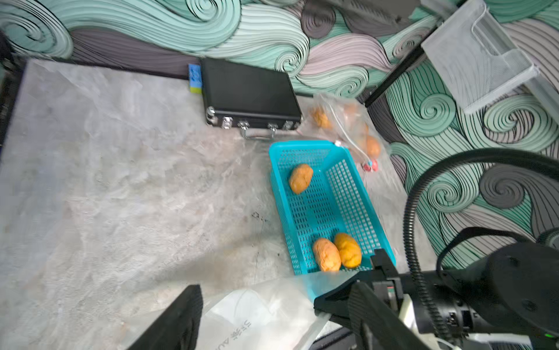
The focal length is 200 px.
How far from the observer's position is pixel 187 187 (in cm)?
46.9

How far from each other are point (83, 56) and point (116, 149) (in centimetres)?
27.9

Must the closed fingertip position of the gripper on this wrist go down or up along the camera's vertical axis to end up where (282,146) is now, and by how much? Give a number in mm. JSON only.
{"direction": "up", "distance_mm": 127}

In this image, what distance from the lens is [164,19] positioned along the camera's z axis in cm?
49.2

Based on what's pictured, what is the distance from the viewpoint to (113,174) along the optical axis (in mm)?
422

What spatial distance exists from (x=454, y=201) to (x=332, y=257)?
1.820ft

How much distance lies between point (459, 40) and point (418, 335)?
30.74 inches

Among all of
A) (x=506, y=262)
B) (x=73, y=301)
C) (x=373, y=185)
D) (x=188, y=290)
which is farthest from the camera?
(x=373, y=185)

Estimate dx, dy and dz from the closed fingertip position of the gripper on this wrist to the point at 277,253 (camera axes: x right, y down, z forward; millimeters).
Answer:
(4, 122, 392)

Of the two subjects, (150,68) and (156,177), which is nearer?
(156,177)

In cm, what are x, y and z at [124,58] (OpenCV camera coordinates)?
(-41.4, -30.8, 53.5)

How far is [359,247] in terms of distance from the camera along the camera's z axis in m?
0.509

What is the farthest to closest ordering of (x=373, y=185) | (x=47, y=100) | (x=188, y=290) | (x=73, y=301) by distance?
1. (x=373, y=185)
2. (x=47, y=100)
3. (x=73, y=301)
4. (x=188, y=290)

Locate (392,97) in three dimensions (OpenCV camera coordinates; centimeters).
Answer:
(50.4, -33.1, 84.9)

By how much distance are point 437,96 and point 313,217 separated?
0.630 m

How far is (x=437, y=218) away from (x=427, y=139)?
0.921 feet

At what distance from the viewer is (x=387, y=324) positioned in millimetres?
68

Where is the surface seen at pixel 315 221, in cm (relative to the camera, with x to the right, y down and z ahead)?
(11.3, 11.6, 56.3)

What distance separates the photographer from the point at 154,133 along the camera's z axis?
491 millimetres

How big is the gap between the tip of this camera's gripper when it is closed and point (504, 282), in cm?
19.4

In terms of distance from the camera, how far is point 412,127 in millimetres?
789

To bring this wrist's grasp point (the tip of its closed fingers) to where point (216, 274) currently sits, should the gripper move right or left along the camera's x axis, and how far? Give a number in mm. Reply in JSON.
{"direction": "left", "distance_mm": 128}

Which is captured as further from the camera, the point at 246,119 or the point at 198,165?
the point at 246,119

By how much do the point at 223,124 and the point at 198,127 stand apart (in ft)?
0.222

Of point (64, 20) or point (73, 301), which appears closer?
point (73, 301)

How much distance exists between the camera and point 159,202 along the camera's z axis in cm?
43.4

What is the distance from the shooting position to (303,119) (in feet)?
2.392
